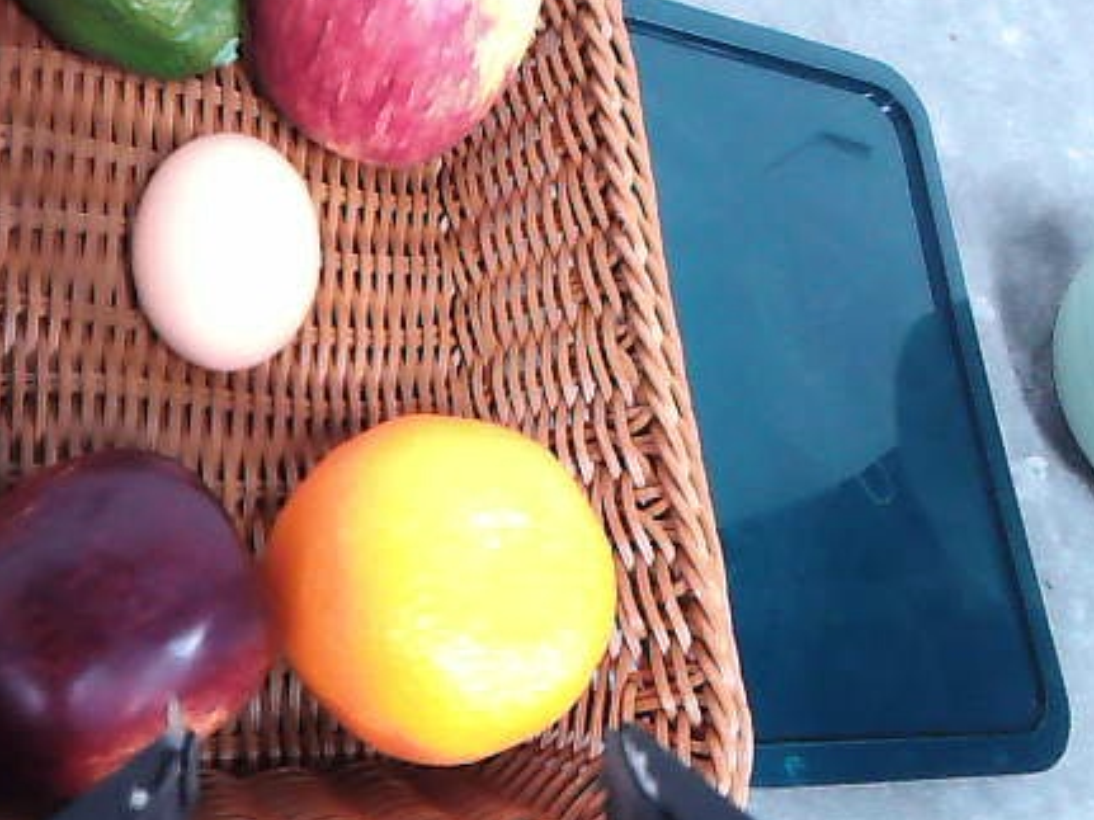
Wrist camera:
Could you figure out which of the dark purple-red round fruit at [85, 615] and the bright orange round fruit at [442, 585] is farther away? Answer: The bright orange round fruit, by depth.
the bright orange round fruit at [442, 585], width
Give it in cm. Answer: 7.4 centimeters wide.
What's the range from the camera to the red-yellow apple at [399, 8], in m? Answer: Estimated at 0.272 meters.
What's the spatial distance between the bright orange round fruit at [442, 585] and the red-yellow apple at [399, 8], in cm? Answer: About 13.8 centimeters, straight-line.
